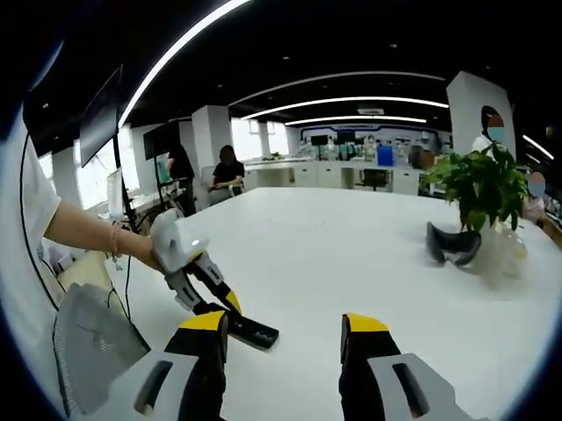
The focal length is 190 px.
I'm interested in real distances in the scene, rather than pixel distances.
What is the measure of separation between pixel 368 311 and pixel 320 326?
8.9cm

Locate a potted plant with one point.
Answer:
(481, 181)

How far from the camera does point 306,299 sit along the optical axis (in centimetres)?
32.4

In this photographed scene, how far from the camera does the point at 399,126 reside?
379.0cm

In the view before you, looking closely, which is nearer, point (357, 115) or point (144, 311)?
point (144, 311)

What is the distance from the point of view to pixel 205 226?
28.85 inches

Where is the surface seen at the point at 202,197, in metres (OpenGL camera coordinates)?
(-1.004, 0.340, -2.168)

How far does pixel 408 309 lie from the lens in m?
0.25

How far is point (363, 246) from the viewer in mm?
466

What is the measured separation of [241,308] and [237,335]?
0.07 meters

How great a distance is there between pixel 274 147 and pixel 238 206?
4.46 meters

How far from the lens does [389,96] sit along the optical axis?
2.97m

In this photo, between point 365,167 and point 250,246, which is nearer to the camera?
point 250,246

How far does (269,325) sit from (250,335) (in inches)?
1.55

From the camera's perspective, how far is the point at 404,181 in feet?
6.78

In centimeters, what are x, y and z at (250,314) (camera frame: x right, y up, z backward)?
(-5.6, -16.0, -30.1)

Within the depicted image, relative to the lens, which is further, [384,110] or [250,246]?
[384,110]

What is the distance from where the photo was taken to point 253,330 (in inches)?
9.92
